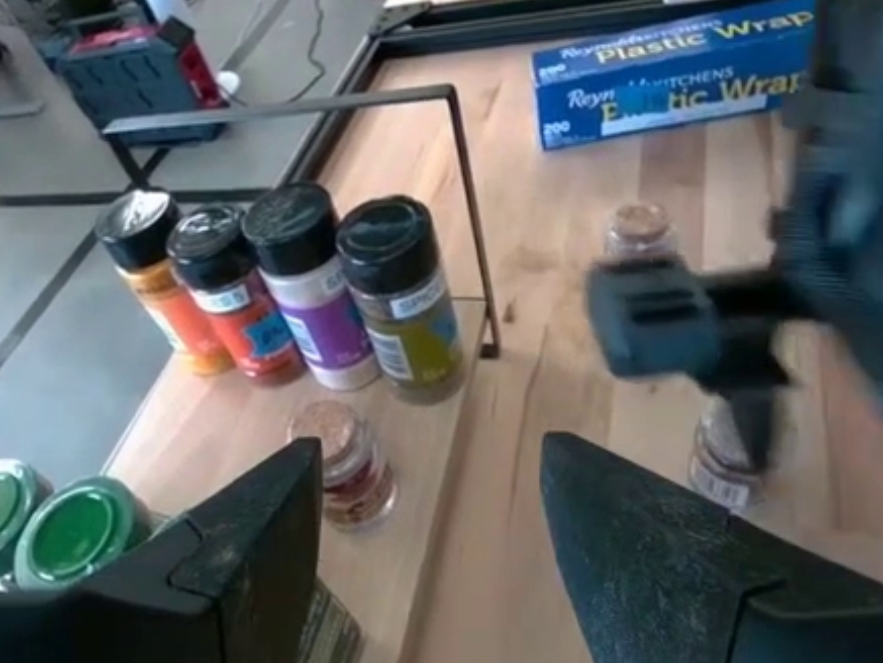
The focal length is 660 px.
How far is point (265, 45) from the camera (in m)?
2.83
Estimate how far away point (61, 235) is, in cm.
227.1
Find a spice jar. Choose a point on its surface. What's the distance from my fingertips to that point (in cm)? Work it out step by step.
Where the fingertips would meet: at (426, 463), depth ~ 11.0 cm
Spice jar: at (291, 221), depth ~ 29.6 cm
Ahead = object depth - fingertip depth = 29.6 - 11.0 = 18.6 cm
Right of the fingertips ~ -4.3 cm
Down from the fingertips ~ -7.7 cm
Distance = sqrt(ahead**2 + right**2 + down**2) = sqrt(18.6**2 + (-4.3)**2 + (-7.7)**2) = 20.6 cm
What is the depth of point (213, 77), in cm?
231.8
